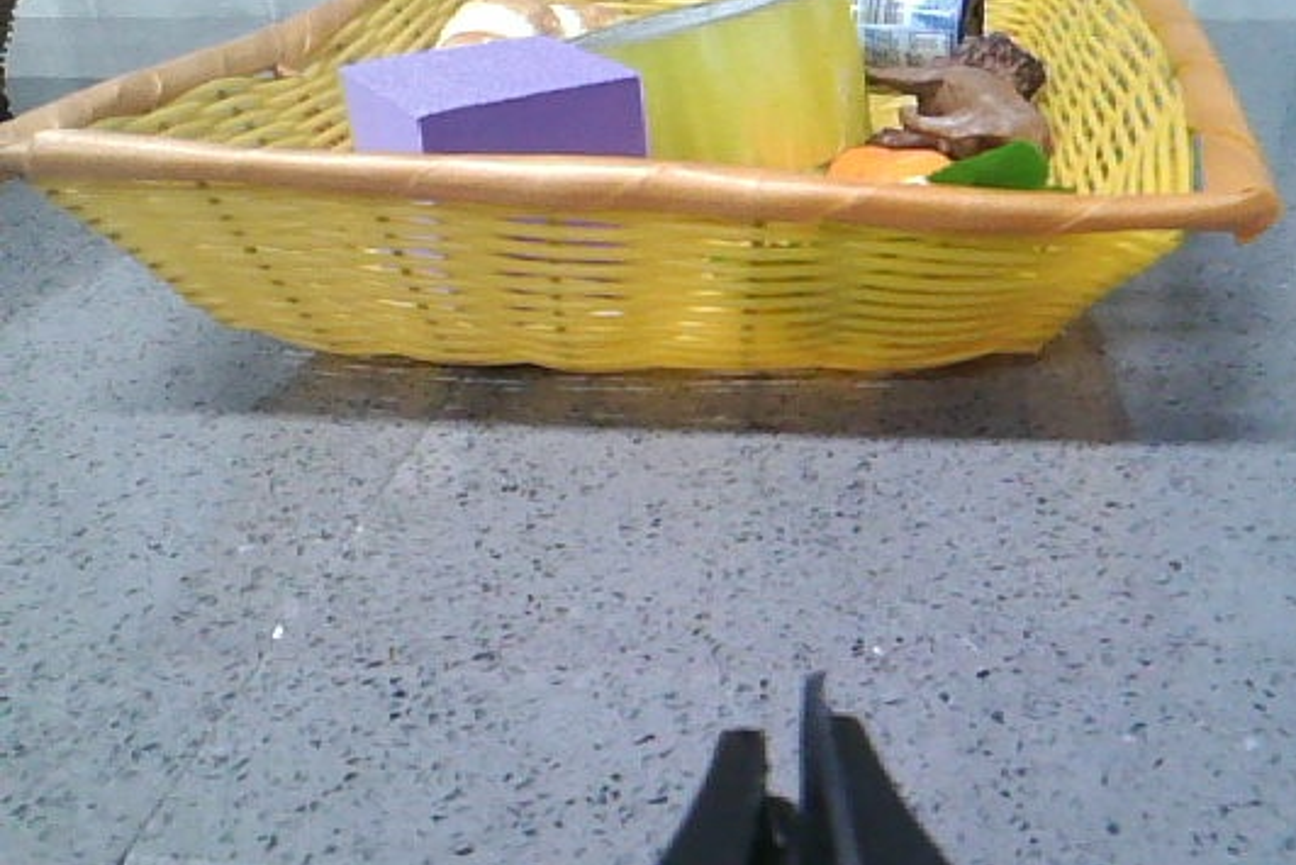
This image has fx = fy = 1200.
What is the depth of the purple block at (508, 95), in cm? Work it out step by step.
Physical span: about 7.8 cm
Opposite edges: (346, 92), (641, 98)
Apparent span = sqrt((641 - 346)^2 + (98 - 92)^2) = 295 px
Depth = focal length * physical span / apparent span = 1200 * 7.8 / 295 = 31.7 cm
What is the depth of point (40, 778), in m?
0.20
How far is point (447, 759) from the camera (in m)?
0.20
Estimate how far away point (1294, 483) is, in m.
0.27
